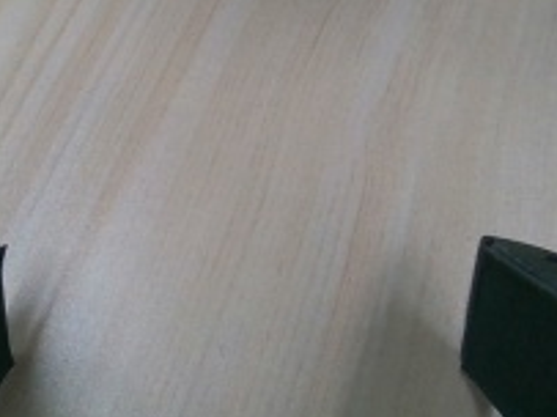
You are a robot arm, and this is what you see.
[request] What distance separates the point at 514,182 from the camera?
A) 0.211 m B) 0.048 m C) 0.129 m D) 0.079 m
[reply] C) 0.129 m
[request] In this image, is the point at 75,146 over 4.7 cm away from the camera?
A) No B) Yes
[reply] B) Yes
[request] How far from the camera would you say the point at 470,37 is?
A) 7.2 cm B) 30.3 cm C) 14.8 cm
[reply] C) 14.8 cm
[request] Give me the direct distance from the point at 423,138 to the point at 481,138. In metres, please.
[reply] 0.012 m.
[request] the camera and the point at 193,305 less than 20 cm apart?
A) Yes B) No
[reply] A) Yes
